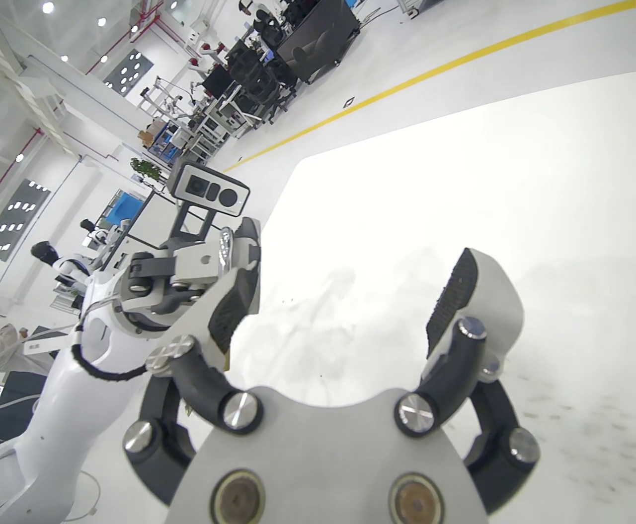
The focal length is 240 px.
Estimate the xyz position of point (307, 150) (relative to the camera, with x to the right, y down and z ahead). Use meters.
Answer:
(-0.157, -1.027, 2.489)

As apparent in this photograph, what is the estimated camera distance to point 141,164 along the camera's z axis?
4.961 metres

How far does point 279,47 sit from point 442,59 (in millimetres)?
2813

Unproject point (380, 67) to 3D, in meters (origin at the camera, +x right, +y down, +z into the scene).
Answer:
(0.562, -1.774, 2.278)

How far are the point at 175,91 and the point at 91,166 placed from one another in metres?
2.590

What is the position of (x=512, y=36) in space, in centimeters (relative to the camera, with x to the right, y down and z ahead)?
(110.3, -123.3, 127.2)

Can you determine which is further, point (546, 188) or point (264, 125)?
point (264, 125)

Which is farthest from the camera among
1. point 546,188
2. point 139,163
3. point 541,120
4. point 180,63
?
point 180,63

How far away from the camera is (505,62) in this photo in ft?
4.017

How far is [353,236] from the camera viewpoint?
1.226 feet

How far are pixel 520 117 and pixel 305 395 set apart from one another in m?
0.429

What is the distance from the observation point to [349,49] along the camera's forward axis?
327.0cm

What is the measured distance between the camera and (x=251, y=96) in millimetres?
3941

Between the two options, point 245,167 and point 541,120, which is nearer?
point 541,120

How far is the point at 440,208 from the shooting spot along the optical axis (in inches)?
11.44

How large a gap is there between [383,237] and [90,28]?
7.051 meters

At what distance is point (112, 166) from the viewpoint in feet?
16.501

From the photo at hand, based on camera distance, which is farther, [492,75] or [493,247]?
[492,75]

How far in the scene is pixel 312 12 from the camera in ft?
9.569

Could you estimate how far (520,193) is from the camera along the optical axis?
235 millimetres

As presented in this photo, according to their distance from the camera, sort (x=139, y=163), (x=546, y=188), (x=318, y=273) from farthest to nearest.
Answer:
(x=139, y=163) → (x=318, y=273) → (x=546, y=188)

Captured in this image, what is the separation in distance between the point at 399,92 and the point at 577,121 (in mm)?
1950

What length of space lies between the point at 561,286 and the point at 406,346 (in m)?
0.140
